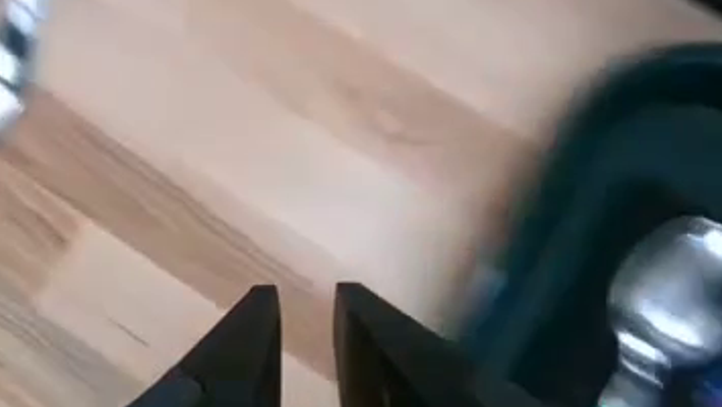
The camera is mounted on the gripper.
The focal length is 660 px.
The 3D distance between the point at column 647, row 263 and the point at column 470, row 135 comes to 9.0 cm.
From where the picture was taken, the point at column 647, row 263 is about 29.6 cm away.
The point at column 308, row 133 has a depth from the camera of 29.1 cm.
The point at column 637, row 192 sits 30.0 cm from the camera.
The point at column 470, row 135 sits 30.0 cm from the camera.
The point at column 336, row 72 has a depth from the camera of 29.7 cm.
